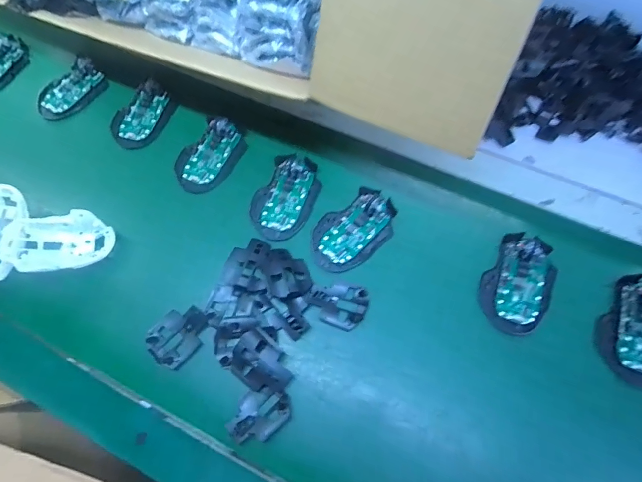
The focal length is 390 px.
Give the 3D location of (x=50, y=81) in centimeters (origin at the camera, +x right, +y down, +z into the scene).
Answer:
(-40.3, -23.8, 59.6)

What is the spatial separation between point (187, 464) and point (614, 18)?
2.507 feet

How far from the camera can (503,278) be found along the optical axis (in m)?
0.441

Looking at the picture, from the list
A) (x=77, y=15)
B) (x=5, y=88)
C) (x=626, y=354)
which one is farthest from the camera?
(x=5, y=88)

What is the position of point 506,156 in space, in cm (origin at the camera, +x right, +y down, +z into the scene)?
(24.7, -11.2, 51.3)

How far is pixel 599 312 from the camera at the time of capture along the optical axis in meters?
0.424

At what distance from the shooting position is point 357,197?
0.488 meters

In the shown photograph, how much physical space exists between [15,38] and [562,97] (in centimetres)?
82.7

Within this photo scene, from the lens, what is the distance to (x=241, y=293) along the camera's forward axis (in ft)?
1.503

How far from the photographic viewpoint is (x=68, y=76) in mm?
593

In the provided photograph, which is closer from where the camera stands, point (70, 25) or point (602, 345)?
point (602, 345)

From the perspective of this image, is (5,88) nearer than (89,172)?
No

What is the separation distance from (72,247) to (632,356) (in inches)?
25.31

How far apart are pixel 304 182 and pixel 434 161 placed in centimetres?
17.8

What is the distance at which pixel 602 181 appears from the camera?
0.490m

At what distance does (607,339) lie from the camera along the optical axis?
41.1 cm

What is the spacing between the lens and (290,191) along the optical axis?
50.1 cm

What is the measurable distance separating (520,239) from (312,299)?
251 mm

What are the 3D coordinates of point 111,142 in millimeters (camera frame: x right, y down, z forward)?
(-289, -137, 550)

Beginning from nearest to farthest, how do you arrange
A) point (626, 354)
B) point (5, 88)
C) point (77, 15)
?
point (626, 354) < point (77, 15) < point (5, 88)

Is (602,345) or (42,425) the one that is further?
(42,425)

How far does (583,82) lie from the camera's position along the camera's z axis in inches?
20.43

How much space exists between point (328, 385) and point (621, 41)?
0.586m
